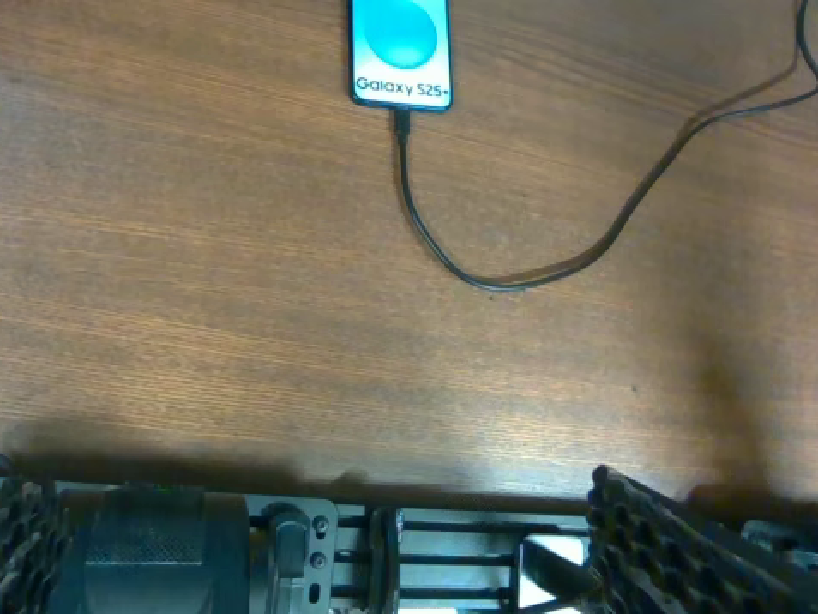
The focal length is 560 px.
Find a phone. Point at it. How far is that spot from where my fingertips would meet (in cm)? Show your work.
Where the fingertips would meet: at (326, 507), depth ≈ 9.5 cm
Phone: at (402, 52), depth ≈ 39.5 cm
Ahead = object depth - fingertip depth = 39.5 - 9.5 = 30.0 cm
Right of the fingertips ≈ 5.1 cm
Down from the fingertips ≈ -21.7 cm
Straight-line distance = √(ahead² + right² + down²) = √(30.0² + 5.1² + (-21.7)²) = 37.4 cm
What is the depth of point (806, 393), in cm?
46.4
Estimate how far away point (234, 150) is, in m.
0.365
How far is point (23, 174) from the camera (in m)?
0.331
